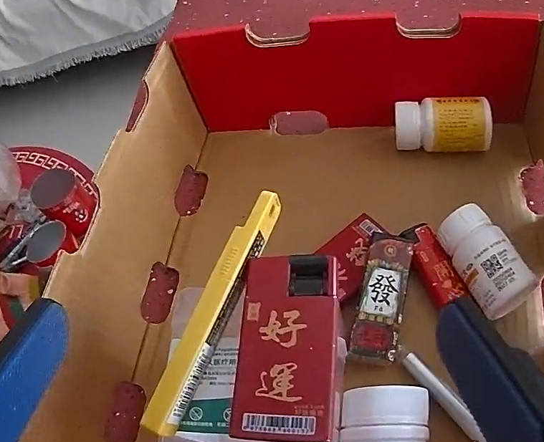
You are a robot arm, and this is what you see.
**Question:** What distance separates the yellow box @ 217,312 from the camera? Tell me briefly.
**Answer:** Close to 15.4 cm.

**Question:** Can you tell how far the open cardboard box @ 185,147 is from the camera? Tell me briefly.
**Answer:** 29.5 cm or so.

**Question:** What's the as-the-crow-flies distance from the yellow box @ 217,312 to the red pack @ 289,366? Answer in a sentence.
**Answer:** They're about 3.2 cm apart.

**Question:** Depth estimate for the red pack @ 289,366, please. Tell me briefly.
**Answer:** About 14.2 cm.

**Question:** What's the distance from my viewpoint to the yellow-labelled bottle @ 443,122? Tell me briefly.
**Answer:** Approximately 24.8 cm.

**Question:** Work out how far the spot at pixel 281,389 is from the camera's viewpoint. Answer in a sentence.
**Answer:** The depth is 13.8 cm.

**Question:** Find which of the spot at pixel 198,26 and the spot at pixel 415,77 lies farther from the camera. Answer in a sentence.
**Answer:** I'd go with the spot at pixel 198,26.

